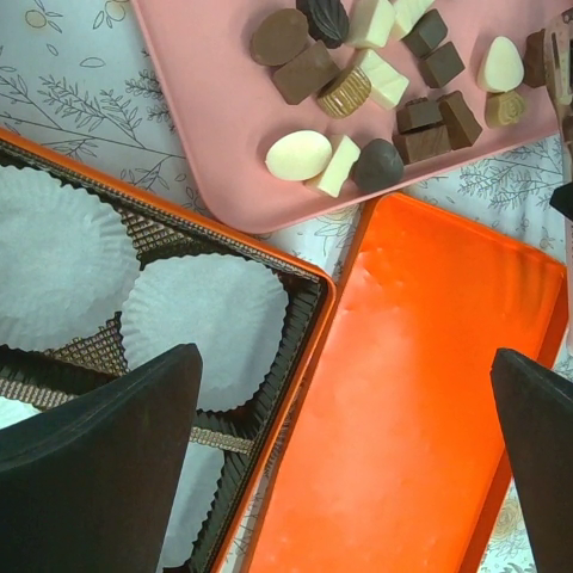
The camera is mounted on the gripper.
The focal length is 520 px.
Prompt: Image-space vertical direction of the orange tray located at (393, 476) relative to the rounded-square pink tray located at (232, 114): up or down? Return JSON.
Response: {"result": "down"}

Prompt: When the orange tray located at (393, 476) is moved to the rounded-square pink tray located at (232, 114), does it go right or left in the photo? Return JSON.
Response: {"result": "left"}

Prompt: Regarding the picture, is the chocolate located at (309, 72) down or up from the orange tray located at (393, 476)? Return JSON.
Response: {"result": "up"}

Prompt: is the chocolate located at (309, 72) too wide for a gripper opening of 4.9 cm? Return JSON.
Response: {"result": false}

